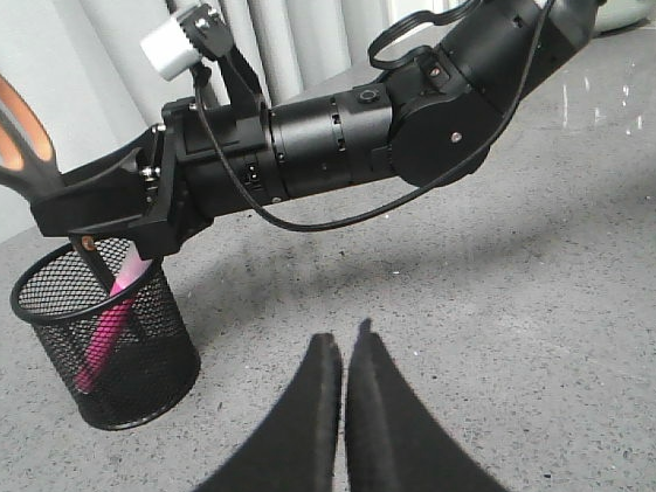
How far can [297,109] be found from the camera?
314mm

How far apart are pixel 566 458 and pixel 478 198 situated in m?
0.271

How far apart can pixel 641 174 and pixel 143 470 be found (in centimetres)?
46.0

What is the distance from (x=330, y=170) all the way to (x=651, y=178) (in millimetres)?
341

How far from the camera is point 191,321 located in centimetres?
45.2

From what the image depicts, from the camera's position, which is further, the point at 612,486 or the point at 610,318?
the point at 610,318

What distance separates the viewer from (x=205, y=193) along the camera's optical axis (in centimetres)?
31.4

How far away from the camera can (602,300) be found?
1.280ft

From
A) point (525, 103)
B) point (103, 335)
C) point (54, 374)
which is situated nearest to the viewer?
point (103, 335)

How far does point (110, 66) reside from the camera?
65.1 cm

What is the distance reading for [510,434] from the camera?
32.1cm

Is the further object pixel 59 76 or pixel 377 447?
pixel 59 76

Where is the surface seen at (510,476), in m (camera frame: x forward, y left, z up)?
(0.302, -0.093, -0.117)

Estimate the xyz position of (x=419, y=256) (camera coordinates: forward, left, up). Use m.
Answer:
(0.469, -0.074, -0.009)

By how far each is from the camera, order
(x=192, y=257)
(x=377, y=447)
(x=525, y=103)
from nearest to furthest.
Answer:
1. (x=377, y=447)
2. (x=192, y=257)
3. (x=525, y=103)

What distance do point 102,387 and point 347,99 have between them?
22.3 cm

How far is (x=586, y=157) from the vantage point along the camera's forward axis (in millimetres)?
552

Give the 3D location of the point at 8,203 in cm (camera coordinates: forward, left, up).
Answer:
(62.8, 33.9, 4.6)

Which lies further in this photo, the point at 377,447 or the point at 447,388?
the point at 447,388

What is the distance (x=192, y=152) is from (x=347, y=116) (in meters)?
0.085

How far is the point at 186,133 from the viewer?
12.19 inches

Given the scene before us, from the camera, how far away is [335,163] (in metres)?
0.311

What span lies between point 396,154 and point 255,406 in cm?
18.1
